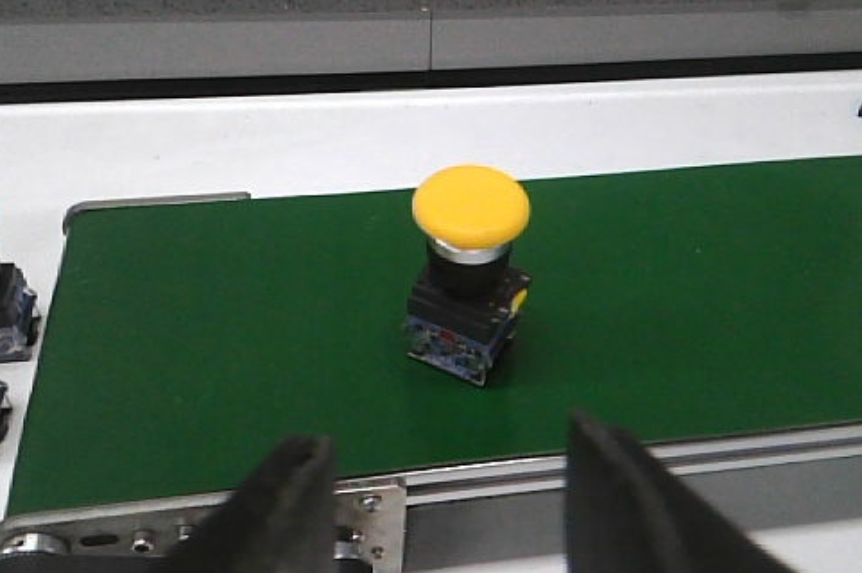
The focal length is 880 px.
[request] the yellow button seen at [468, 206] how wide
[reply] About 3.7cm.
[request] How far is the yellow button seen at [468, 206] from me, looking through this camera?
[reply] About 27.9cm.
